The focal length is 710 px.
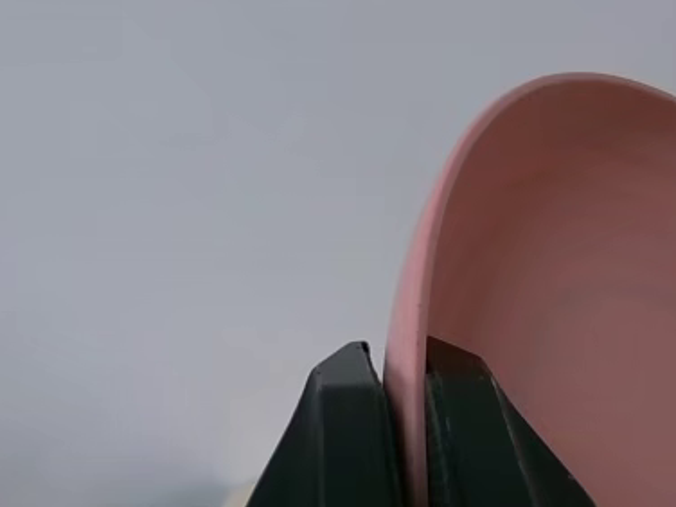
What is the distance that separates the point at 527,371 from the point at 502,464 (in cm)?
7.8

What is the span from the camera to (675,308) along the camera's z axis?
177mm

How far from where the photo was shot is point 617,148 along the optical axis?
16.6 cm

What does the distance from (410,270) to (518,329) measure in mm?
63

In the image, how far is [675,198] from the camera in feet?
0.58

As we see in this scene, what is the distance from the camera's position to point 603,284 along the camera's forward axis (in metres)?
0.17

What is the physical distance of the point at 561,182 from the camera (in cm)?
15.9

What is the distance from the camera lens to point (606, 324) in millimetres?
164

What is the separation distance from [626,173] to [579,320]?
0.125 feet

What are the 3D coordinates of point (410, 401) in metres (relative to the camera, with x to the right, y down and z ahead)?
(0.008, 0.016, 0.076)

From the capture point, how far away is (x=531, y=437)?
7.1 centimetres

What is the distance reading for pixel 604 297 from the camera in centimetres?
16.6

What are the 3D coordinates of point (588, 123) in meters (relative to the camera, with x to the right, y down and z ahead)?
(0.055, -0.028, 0.158)

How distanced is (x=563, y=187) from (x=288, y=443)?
10.8 cm

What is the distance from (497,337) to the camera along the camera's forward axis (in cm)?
14.0

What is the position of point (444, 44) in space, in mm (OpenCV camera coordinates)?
(85, -166, 580)
